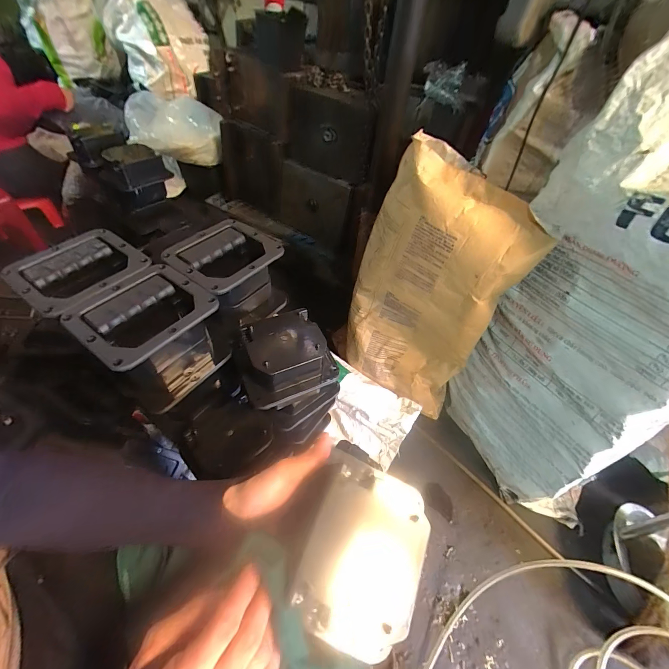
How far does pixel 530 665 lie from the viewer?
2.097 feet

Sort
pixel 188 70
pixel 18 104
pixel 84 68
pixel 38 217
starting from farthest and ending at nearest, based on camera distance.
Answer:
pixel 84 68, pixel 188 70, pixel 38 217, pixel 18 104

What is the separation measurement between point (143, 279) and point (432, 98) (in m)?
0.950

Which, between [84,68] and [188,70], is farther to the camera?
[84,68]

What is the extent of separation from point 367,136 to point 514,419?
0.938 m

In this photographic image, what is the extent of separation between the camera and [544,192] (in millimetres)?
565

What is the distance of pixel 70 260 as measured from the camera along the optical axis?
0.454 metres

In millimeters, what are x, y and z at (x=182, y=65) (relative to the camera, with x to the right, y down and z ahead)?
(-784, -1388, 1619)

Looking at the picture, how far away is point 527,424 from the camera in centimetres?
73.0

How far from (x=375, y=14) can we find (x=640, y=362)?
1.134m

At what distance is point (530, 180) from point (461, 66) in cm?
41.2

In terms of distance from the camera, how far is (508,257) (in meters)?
0.578

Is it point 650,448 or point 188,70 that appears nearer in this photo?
point 650,448

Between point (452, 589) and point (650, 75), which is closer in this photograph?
point (650, 75)

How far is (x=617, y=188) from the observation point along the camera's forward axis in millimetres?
449

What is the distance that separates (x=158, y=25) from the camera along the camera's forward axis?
1.636m

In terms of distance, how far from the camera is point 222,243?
0.503m

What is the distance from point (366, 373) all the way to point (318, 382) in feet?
1.504

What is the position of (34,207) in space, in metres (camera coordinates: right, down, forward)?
(-1.184, -0.502, 1.238)

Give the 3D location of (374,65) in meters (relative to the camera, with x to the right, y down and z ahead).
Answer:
(0.119, -0.798, 0.931)

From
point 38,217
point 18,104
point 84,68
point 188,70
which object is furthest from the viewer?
point 84,68

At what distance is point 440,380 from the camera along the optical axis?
2.816 feet

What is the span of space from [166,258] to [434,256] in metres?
0.478
